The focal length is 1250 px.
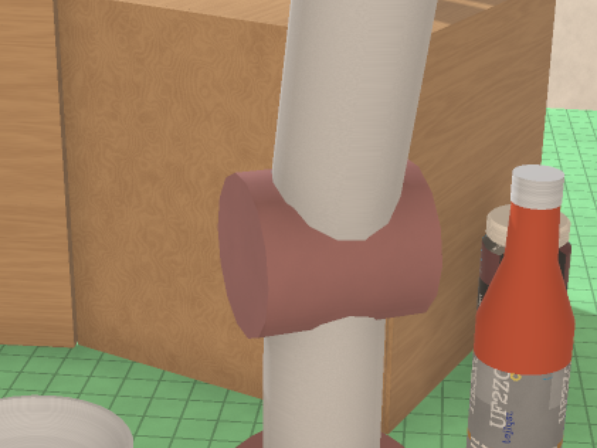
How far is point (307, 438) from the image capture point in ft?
2.41

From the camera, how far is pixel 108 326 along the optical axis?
3.250ft

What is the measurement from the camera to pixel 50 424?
0.86m

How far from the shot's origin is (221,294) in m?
0.92

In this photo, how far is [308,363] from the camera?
0.72 m

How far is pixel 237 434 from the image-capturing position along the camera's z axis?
2.908ft

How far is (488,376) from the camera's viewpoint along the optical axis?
2.437 ft

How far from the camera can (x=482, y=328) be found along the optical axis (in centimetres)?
73.9
